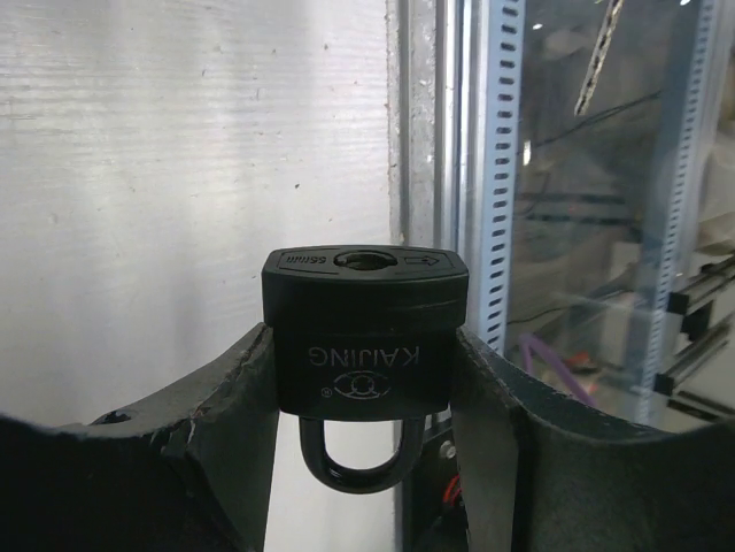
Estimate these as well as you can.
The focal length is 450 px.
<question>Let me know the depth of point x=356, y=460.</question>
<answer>approximately 0.298 meters</answer>
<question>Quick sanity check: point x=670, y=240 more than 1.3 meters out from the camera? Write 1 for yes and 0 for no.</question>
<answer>0</answer>
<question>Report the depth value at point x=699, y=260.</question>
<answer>approximately 0.726 meters</answer>
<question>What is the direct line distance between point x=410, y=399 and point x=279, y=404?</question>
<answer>approximately 0.039 meters</answer>
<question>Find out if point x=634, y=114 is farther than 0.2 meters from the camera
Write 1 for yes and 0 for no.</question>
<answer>1</answer>
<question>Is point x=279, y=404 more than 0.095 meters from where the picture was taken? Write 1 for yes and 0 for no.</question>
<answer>1</answer>
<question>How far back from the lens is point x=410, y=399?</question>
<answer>approximately 0.133 meters</answer>
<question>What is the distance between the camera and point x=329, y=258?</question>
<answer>approximately 0.130 meters</answer>
